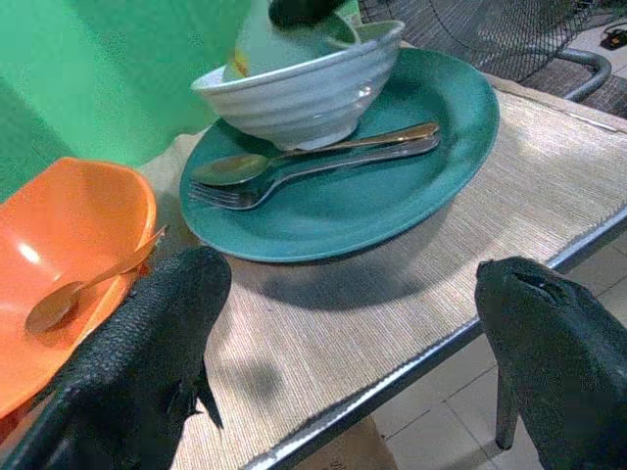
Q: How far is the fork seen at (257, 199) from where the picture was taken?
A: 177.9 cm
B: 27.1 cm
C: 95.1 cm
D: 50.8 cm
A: B: 27.1 cm
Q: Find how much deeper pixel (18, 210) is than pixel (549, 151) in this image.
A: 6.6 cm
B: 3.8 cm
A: B: 3.8 cm
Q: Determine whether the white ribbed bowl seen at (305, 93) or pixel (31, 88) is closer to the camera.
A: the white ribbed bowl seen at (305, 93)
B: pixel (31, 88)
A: A: the white ribbed bowl seen at (305, 93)
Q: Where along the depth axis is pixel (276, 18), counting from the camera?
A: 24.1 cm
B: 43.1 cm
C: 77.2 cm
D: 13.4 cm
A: A: 24.1 cm
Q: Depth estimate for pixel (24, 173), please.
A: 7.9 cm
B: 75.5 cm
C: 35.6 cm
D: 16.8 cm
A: C: 35.6 cm
